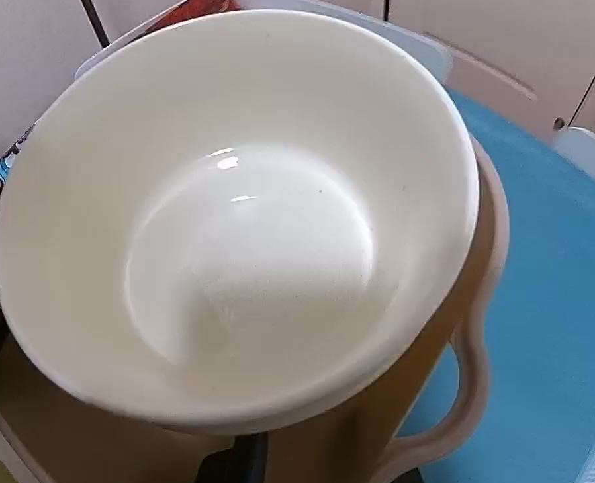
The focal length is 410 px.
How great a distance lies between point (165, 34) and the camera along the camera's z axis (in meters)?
0.12

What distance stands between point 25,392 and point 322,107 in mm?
131

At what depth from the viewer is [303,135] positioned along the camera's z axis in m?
0.14

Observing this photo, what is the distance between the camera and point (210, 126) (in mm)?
142

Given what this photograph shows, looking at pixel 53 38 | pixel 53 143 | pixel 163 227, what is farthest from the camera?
pixel 53 38

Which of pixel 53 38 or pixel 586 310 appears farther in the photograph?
pixel 53 38

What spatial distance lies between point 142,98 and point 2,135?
77.9 cm

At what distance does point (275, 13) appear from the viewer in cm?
11.3

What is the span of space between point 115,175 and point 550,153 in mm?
283

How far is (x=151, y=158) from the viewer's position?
0.453ft

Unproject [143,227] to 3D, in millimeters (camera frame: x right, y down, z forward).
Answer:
(-55, -6, 138)

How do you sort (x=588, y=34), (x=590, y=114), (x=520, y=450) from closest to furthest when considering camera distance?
1. (x=520, y=450)
2. (x=588, y=34)
3. (x=590, y=114)

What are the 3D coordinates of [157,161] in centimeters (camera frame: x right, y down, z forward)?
(-5.0, -3.0, 14.0)

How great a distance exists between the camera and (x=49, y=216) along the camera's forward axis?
0.352 feet

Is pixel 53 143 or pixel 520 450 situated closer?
pixel 53 143

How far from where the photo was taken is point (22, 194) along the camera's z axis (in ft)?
0.32

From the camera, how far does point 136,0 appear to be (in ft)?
2.36

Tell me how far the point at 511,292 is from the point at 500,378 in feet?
0.17

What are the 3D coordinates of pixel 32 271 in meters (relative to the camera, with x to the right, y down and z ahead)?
(-0.072, 0.005, 0.094)

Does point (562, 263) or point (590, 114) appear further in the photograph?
point (590, 114)

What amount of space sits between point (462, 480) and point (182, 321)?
6.32 inches

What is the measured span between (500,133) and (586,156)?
0.07m

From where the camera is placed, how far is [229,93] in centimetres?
13.5
